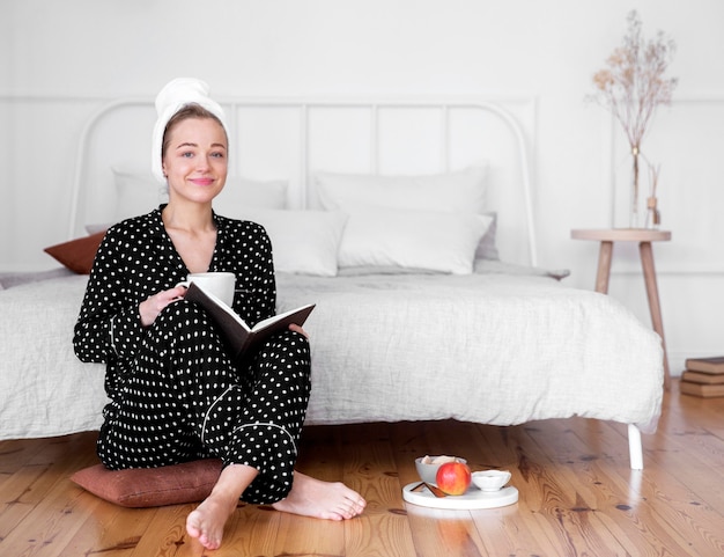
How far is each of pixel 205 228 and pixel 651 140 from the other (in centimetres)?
247

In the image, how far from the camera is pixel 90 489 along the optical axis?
2.23 meters

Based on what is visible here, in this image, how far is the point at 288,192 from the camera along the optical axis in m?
4.13

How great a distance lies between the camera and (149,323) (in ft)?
6.98

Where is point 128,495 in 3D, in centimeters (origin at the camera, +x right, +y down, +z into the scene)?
(-49, 45, 211)

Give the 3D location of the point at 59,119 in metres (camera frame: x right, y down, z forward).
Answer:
(-1.21, -0.63, 4.06)

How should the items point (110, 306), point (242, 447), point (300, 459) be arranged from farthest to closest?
point (300, 459) → point (110, 306) → point (242, 447)

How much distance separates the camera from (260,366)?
204 centimetres

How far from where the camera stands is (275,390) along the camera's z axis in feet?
6.45

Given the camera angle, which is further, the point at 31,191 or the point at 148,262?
the point at 31,191

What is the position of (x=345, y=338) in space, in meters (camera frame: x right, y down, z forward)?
(-0.04, 0.14, 2.43)

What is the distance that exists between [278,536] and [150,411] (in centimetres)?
38

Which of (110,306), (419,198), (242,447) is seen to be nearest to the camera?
(242,447)

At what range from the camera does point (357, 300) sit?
247 cm

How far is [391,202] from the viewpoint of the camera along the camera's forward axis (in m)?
3.79

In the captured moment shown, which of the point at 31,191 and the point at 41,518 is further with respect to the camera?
the point at 31,191

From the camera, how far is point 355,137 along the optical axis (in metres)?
4.15

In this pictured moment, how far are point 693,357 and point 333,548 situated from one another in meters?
2.86

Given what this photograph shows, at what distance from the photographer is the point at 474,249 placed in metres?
3.51

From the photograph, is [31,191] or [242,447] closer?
[242,447]

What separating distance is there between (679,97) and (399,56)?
117 centimetres

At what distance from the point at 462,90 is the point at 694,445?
186 cm

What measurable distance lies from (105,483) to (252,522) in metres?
0.36
